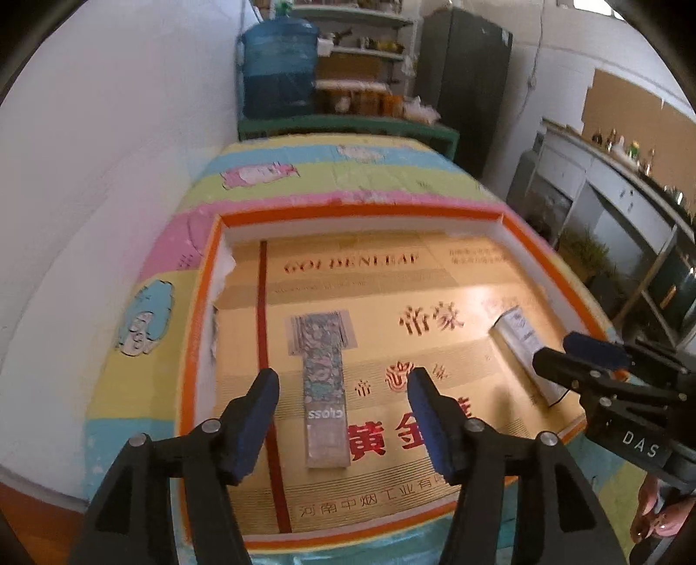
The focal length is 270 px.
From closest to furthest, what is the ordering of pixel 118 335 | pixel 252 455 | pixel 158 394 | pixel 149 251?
pixel 252 455 → pixel 158 394 → pixel 118 335 → pixel 149 251

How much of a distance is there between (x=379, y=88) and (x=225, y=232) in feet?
2.98

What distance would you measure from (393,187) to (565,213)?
131.8cm

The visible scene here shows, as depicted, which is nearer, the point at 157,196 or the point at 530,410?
the point at 530,410

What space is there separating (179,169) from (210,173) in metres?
0.07

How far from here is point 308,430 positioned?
4.26 inches

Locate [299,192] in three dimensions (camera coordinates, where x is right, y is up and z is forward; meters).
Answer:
(-0.056, 0.137, 0.307)

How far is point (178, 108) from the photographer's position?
252mm

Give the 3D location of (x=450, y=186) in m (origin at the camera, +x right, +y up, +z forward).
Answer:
(0.169, 0.187, 0.375)

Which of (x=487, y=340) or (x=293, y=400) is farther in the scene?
(x=487, y=340)

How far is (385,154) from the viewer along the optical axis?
0.46 meters

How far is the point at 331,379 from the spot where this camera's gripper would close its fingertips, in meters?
0.009

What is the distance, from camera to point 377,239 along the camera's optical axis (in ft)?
0.78

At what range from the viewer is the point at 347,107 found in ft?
2.50

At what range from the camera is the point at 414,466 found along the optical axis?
114 mm

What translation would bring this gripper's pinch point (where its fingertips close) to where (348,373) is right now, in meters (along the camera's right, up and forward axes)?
(0.002, -0.004, 0.015)

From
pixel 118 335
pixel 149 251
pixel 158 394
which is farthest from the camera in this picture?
pixel 149 251

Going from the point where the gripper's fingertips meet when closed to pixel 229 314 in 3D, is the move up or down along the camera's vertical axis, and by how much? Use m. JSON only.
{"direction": "up", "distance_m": 0.028}

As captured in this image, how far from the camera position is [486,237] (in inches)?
10.28

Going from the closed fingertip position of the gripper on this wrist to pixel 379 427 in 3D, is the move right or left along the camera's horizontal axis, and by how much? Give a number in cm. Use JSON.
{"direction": "right", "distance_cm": 1.8}

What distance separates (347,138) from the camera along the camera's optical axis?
533 mm

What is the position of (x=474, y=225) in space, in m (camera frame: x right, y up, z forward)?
(0.141, 0.085, 0.258)

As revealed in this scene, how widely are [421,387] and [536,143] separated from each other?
1909 mm

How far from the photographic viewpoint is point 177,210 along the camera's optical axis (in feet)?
0.94

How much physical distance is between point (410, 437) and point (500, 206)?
38.8cm

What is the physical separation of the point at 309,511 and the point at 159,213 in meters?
0.32
